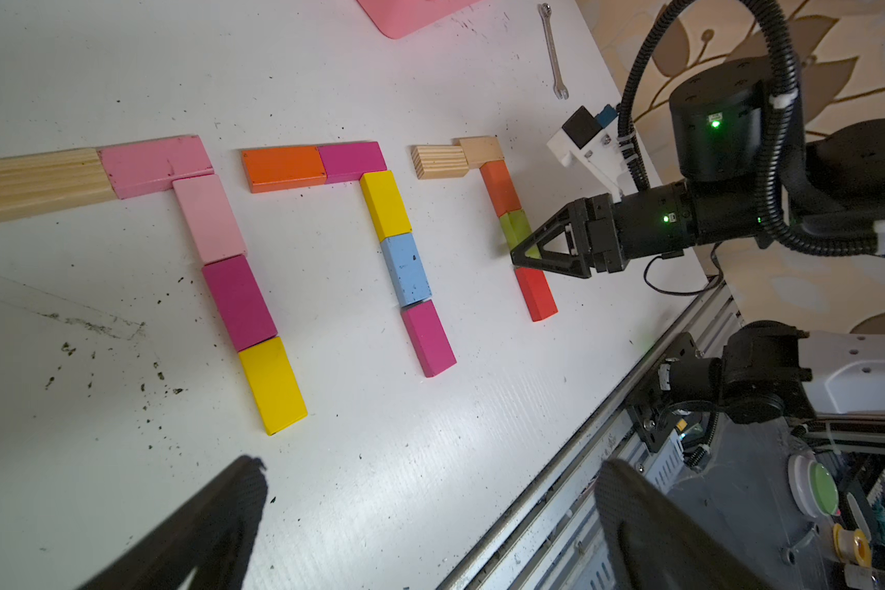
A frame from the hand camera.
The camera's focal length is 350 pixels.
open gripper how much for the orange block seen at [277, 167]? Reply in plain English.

3.3 centimetres wide.

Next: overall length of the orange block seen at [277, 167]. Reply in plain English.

6.0 centimetres, roughly.

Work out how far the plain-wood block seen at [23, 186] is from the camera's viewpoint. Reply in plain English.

Looks like 20.6 centimetres.

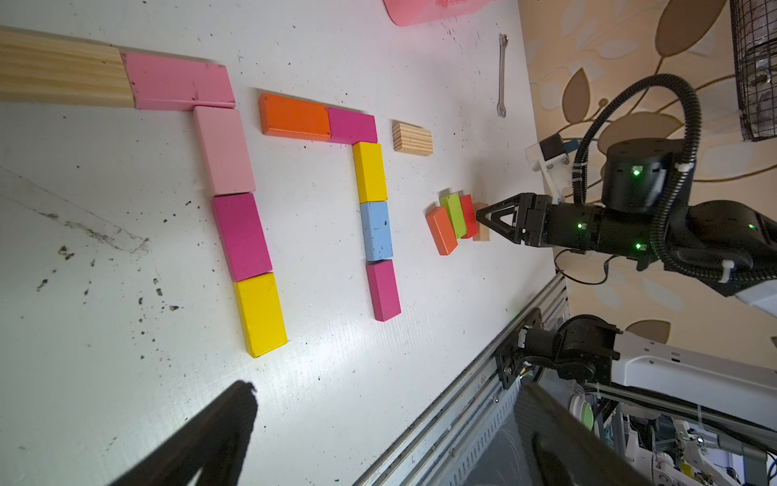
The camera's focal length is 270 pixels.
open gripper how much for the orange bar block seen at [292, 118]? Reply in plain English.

3.3 centimetres wide.

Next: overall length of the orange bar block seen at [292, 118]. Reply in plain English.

6.1 centimetres, roughly.

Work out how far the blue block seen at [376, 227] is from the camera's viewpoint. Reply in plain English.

Looks like 29.7 centimetres.

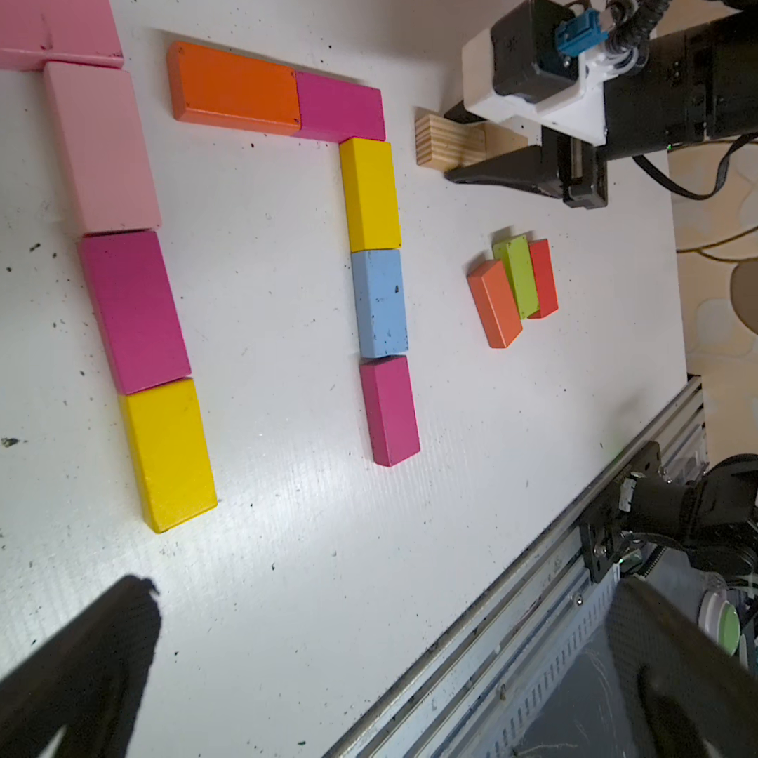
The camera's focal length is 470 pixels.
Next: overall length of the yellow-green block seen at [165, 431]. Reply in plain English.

5.6 centimetres, roughly.

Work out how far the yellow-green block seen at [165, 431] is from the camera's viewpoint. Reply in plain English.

Looks like 20.2 centimetres.

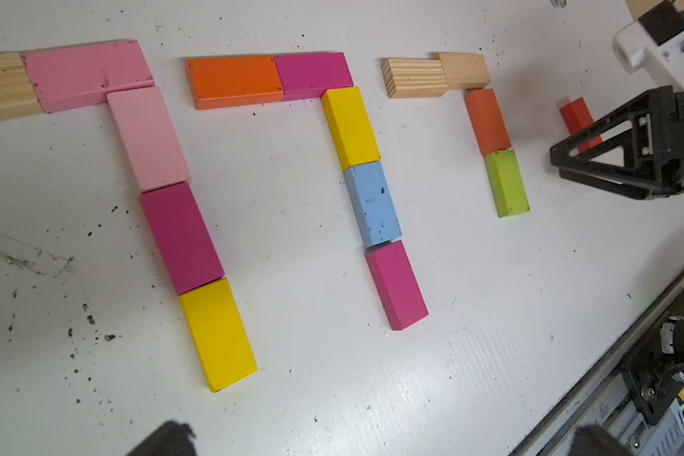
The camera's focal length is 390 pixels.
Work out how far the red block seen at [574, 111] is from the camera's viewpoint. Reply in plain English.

Looks like 45.9 centimetres.

